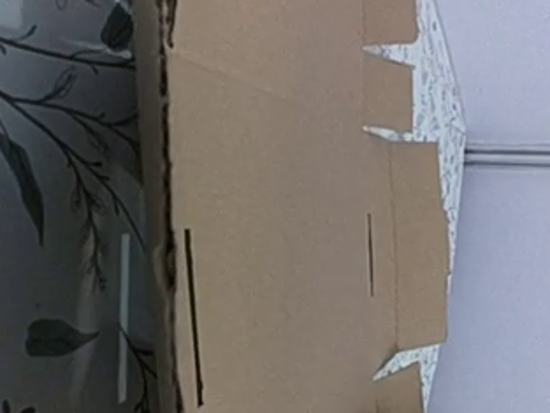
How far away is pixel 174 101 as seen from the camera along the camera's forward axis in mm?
199

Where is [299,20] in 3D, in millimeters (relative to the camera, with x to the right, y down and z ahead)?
(15, -97, 304)

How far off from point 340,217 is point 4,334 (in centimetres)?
24.3

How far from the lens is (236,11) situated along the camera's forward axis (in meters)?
0.239

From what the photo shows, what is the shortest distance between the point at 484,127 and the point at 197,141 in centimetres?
80.1

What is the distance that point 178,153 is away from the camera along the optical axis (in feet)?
0.663

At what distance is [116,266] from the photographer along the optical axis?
0.198m

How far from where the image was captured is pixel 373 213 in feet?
1.479

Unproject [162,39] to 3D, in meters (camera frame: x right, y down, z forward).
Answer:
(-0.036, -0.055, 0.191)

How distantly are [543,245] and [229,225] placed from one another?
30.50 inches

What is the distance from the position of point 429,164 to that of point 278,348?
33.7 centimetres

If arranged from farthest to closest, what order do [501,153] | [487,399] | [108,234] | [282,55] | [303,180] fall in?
[501,153] > [487,399] > [303,180] > [282,55] > [108,234]

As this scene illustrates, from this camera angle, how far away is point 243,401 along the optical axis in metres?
0.250

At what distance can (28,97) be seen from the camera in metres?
0.159

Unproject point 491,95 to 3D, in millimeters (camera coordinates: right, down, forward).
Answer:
(324, -161, 845)

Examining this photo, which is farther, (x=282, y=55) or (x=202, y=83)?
(x=282, y=55)

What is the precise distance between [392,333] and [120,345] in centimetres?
37.1

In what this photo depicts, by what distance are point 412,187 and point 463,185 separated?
0.467m

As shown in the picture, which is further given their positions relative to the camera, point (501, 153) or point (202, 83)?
point (501, 153)

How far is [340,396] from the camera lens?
377 mm

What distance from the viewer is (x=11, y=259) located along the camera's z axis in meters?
0.156

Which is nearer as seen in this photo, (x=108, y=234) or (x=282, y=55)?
(x=108, y=234)

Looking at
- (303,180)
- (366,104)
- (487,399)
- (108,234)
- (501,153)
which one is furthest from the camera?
(501,153)
